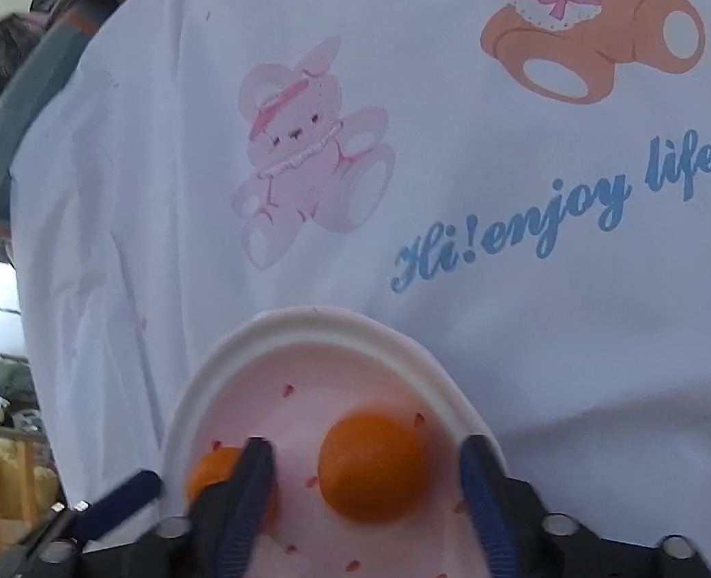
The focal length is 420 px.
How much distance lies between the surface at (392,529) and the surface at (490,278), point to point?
10.5 centimeters

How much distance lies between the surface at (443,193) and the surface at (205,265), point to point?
15.6 centimeters

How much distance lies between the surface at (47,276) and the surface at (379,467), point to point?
41.2 centimeters

